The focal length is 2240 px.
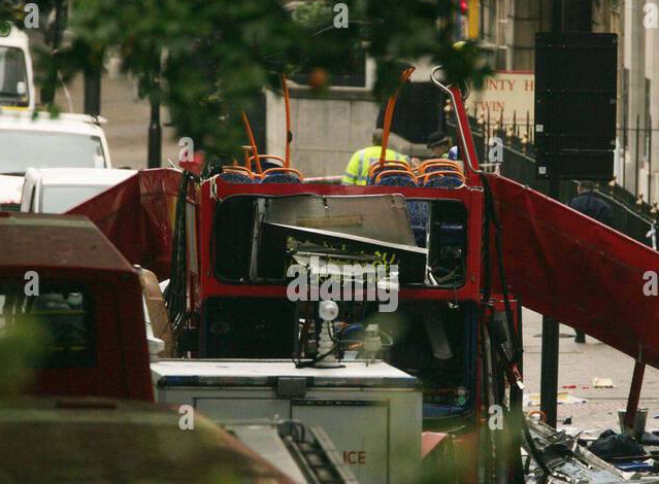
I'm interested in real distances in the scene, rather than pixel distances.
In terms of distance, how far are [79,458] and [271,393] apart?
23.3ft

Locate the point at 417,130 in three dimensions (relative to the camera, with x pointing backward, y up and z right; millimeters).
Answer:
(-40074, 1991, 1562)

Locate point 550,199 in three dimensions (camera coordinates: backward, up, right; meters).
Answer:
(-18.99, 0.36, 1.87)

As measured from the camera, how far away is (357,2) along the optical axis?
20.4 ft

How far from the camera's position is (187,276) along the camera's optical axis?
1812 centimetres

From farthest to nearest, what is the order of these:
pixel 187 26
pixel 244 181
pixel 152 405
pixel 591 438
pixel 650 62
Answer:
pixel 650 62
pixel 591 438
pixel 244 181
pixel 152 405
pixel 187 26

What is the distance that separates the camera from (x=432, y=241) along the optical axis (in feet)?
56.6

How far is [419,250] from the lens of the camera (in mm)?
16867

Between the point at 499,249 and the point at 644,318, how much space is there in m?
2.83

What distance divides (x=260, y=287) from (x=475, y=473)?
2.17 m

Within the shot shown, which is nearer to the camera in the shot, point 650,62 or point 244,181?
point 244,181

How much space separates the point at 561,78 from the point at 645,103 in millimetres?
20372

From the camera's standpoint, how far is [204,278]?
17.2m

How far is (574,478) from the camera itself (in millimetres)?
19841

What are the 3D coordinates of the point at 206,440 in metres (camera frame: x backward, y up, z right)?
(-6.74, -0.60, -0.37)

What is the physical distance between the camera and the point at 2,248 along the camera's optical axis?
12.3m

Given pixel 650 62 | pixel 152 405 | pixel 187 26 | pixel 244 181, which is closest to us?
pixel 187 26

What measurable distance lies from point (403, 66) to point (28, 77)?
27.9m

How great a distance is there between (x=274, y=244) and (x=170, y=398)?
10.6 ft

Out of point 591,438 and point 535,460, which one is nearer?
point 535,460

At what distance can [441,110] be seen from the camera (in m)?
37.7

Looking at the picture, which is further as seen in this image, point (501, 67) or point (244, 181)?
point (501, 67)

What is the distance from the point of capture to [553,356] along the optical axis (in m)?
21.8
